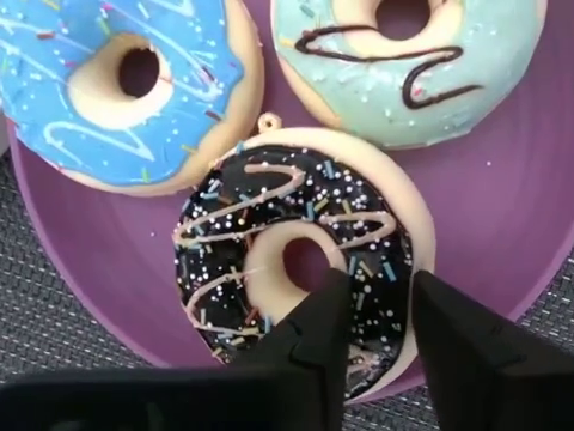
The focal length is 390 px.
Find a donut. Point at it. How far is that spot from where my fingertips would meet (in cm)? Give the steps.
Where the fingertips would meet: at (383, 284), depth ≈ 10.9 cm
Donut: at (133, 76), depth ≈ 13.3 cm
Forward = object depth − fingertip depth = 13.3 − 10.9 = 2.4 cm
Right of the fingertips ≈ -8.4 cm
Down from the fingertips ≈ -6.8 cm
Distance = √(forward² + right² + down²) = √(2.4² + (-8.4)² + (-6.8)²) = 11.1 cm
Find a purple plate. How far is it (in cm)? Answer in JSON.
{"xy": [507, 180], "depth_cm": 13.7}
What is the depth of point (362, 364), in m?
0.11
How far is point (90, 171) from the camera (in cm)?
12.1
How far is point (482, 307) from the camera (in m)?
0.08
